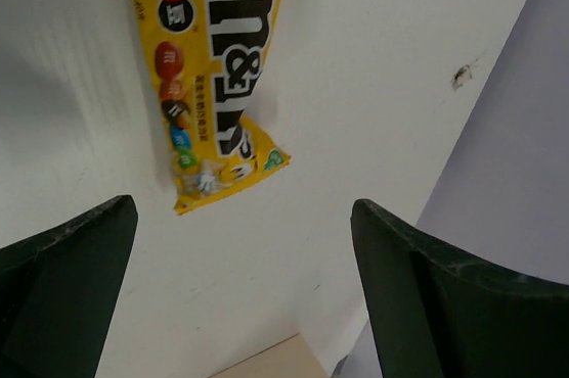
Looking at the gripper, is the pack @ (207,52) off to its left or its right? Reply in plain English.
left
Quick check: fingertips to the pack @ (207,52), along the approach axis, how far? Reply in plain English.
Roughly 4.3 cm.
